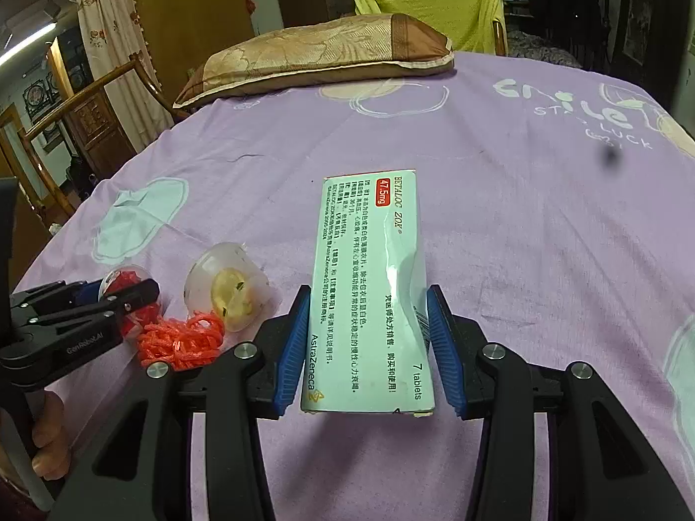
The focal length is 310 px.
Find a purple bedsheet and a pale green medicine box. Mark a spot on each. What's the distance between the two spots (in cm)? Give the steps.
Purple bedsheet: at (578, 222), depth ≈ 20.0 cm
Pale green medicine box: at (368, 343), depth ≈ 9.5 cm
Offset in the image plane ≈ 16.6 cm
Depth offset = 20.0 - 9.5 = 10.5 cm
Straight-line distance = √(offset in the image plane² + depth offset²) = √(16.6² + 10.5²) = 19.6 cm
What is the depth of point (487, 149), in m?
0.289
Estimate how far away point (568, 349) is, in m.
0.135
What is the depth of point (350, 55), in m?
0.482
